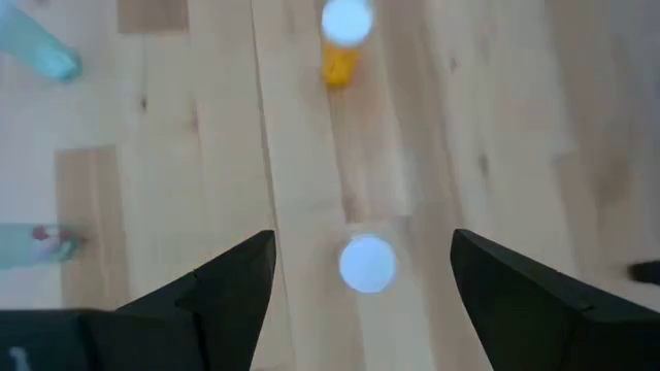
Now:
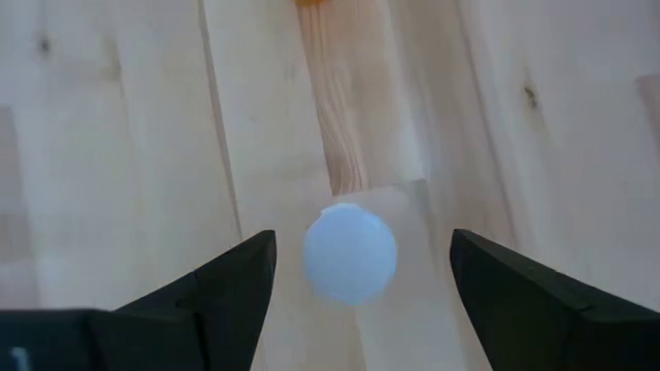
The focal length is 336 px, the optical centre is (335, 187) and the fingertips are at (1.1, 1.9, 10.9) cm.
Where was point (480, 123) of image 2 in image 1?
[449, 179]
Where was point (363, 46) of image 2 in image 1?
[371, 121]
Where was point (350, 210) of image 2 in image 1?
[358, 235]
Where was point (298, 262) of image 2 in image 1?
[318, 276]
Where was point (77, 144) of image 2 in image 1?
[163, 178]
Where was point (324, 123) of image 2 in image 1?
[342, 172]
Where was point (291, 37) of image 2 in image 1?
[322, 113]
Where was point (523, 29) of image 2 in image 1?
[482, 116]
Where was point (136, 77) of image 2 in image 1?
[209, 131]
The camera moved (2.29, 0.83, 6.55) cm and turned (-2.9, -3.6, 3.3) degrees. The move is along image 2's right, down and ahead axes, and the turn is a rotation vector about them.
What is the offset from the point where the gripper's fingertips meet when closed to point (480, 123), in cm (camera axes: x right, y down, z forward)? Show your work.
Match in image 1: (449, 179)
Lens distortion: small
Corrected for the turn = (449, 179) rotated by (2.9, 3.6, -3.3) degrees = (472, 154)
Parallax in y = 154 − 123 = 31 px
Pixels from centre = 154 − 187 = -33 px
Depth = (focal length × move down − pixels from centre × move ahead) / parallax = (336 × 0.83 − (-33) × 6.55) / 31 = (278.88 − (-216.15)) / 31 = 495.03 / 31 = 16.0 cm
Right of the camera = (x − centre x) × depth / focal length = (480 − 335) × 16.0 / 336 = 6.9 cm
Down from the camera = (y − centre y) × depth / focal length = (123 − 187) × 16.0 / 336 = -3.0 cm
Offset = (right, down, depth) − fingertips = (6.9, -3.0, 16.0) − (1.1, 1.9, 10.9) = (5.8, -4.9, 5.1) cm
If I closed now, would that point be between the fingertips? no
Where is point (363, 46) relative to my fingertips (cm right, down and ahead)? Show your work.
Match in image 1: (371, 121)
Lens distortion: small
Corrected for the turn = (371, 121) rotated by (2.9, 3.6, -3.3) degrees = (389, 100)
Parallax in y = 100 − 46 = 54 px
Pixels from centre = 100 − 187 = -87 px
Depth = (focal length × move down − pixels from centre × move ahead) / parallax = (336 × 0.83 − (-87) × 6.55) / 54 = (278.88 − (-569.85)) / 54 = 848.73 / 54 = 15.7 cm
Right of the camera = (x − centre x) × depth / focal length = (363 − 335) × 15.7 / 336 = 1.3 cm
Down from the camera = (y − centre y) × depth / focal length = (46 − 187) × 15.7 / 336 = -6.6 cm
Offset = (right, down, depth) − fingertips = (1.3, -6.6, 15.7) − (1.1, 1.9, 10.9) = (0.2, -8.5, 4.8) cm
If I closed now, would that point be between the fingertips? no
